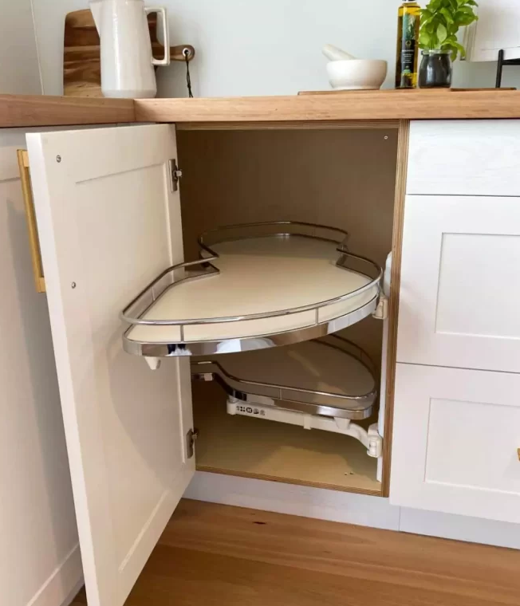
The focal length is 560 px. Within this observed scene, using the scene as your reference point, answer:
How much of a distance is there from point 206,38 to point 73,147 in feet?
2.85

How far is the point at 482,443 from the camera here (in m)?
1.04

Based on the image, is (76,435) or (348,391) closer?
(76,435)

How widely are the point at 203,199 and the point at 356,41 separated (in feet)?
1.92

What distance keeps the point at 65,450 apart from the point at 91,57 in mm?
1017

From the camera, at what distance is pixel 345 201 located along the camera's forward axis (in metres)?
1.50

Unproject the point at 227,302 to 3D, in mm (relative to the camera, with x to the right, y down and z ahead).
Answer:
(-56, -1, 969)

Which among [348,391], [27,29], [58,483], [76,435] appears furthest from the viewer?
[27,29]

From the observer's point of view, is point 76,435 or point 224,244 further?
point 224,244

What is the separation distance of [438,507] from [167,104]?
0.93m

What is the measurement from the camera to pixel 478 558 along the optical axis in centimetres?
118

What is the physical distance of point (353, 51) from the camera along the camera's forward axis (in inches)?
52.8

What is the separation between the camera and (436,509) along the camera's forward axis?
1110mm

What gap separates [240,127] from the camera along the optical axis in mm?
1015

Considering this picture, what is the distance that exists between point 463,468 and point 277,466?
1.30 ft

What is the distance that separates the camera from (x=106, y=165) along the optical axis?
79cm

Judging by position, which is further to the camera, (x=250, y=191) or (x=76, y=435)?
(x=250, y=191)

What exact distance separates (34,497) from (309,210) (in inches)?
39.1

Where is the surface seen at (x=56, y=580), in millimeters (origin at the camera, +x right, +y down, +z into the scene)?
(-342, 467, 942)

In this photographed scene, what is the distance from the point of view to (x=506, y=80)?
1.27 metres

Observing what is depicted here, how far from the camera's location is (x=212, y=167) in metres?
1.57

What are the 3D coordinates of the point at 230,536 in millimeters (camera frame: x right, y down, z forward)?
(-67, 520, 1246)

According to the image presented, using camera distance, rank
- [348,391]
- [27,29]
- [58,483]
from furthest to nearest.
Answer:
[27,29] → [348,391] → [58,483]
